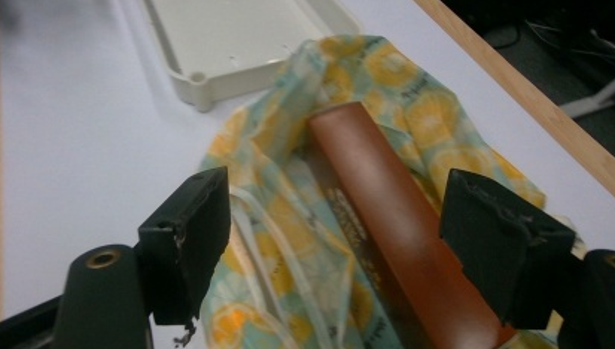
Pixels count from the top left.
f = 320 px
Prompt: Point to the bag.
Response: 279,212

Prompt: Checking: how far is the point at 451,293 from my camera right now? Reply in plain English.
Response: The distance between the camera and the point at 451,293 comes out to 190 mm.

